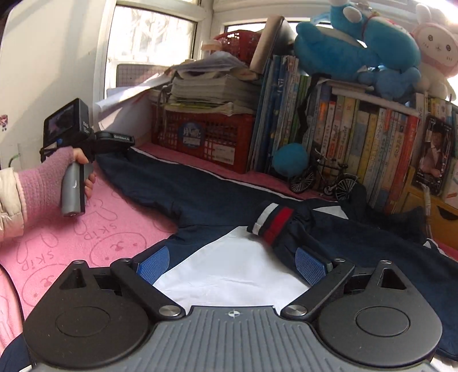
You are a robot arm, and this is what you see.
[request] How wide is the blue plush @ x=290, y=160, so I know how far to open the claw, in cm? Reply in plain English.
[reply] Edge to edge, the blue plush @ x=290, y=160 spans 8 centimetres.
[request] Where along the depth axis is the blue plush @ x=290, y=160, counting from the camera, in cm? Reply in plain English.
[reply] In this image, the depth of the blue plush @ x=290, y=160 is roughly 42 centimetres.
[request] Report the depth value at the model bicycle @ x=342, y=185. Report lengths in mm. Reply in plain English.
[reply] The model bicycle @ x=342, y=185 has a depth from the camera of 419 millimetres.
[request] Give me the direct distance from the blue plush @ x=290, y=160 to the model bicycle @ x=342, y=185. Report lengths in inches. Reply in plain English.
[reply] A string stretched from the blue plush @ x=290, y=160 to the model bicycle @ x=342, y=185 would measure 5 inches.
